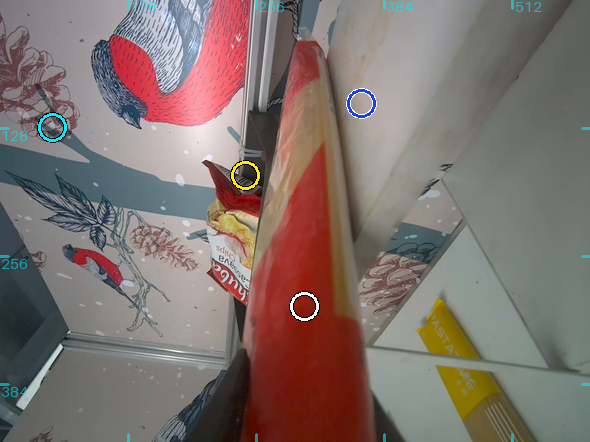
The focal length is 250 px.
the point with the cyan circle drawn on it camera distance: 430 millimeters
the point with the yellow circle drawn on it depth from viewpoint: 400 millimeters
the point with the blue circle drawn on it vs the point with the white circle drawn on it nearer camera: the point with the white circle drawn on it
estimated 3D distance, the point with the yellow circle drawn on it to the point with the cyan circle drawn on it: 357 millimeters
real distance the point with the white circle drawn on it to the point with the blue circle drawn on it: 79 millimeters
